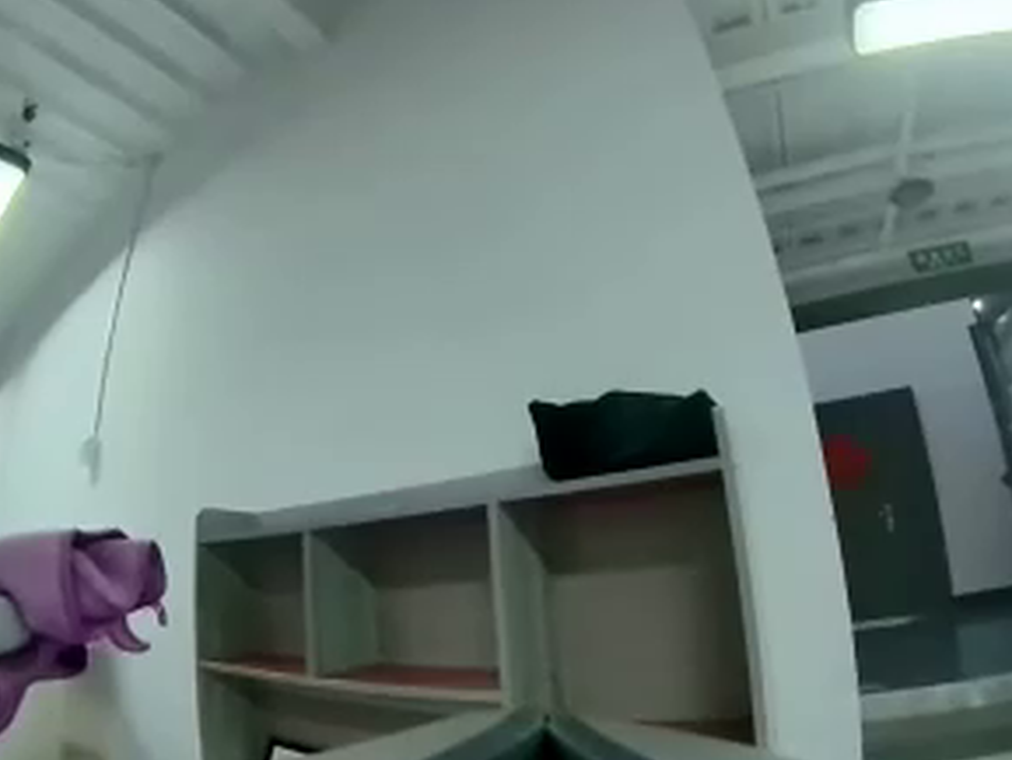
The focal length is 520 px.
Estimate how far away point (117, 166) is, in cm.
175.1
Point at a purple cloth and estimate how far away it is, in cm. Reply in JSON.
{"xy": [71, 583], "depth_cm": 17.6}
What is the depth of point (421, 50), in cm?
106.4
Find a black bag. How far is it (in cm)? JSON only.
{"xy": [607, 436], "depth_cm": 59.0}
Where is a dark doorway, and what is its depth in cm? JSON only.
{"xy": [880, 485], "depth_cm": 328.1}
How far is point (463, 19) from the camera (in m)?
1.025
